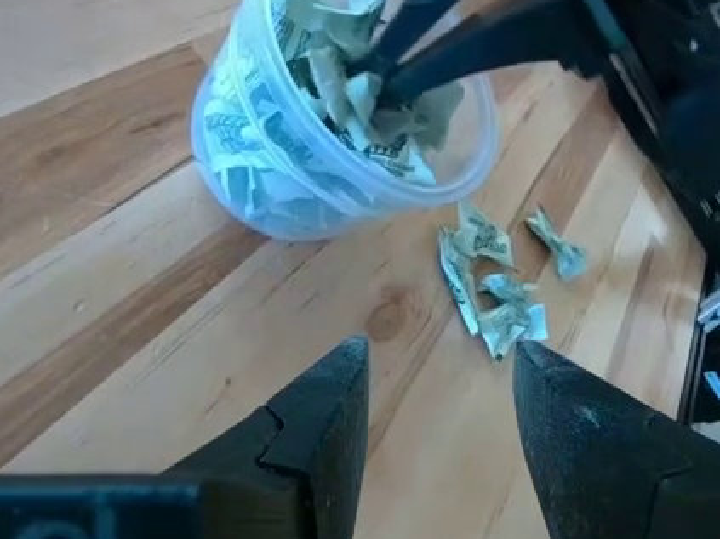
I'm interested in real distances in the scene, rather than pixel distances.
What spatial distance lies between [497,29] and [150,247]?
0.470ft

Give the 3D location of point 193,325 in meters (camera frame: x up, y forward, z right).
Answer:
(-0.021, 0.211, -0.062)

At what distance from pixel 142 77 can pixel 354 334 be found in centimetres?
14.0

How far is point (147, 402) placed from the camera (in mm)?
194

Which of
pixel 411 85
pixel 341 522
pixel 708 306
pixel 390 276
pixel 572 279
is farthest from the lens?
pixel 708 306

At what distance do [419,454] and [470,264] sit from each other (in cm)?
11.4

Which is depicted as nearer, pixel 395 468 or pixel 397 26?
pixel 397 26

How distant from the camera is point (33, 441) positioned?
0.171 m

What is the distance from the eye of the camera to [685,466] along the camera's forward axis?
58mm

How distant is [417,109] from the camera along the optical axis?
195 mm

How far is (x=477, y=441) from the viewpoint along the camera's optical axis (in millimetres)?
283

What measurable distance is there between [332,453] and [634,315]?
1.355ft

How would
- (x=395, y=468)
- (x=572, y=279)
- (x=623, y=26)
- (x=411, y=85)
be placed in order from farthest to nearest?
1. (x=572, y=279)
2. (x=395, y=468)
3. (x=411, y=85)
4. (x=623, y=26)

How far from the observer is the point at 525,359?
104 mm

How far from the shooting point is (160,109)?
230mm

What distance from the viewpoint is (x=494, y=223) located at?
335mm

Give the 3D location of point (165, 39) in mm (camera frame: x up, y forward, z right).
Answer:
(98, 241, -82)

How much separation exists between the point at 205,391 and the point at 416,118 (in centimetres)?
12.6

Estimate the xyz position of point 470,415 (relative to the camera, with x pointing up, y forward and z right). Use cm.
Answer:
(-7.7, 28.5, 5.8)

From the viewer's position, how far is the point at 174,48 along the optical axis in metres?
0.243

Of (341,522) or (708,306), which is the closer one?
(341,522)

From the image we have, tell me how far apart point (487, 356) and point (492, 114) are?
142mm

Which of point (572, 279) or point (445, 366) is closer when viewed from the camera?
point (445, 366)
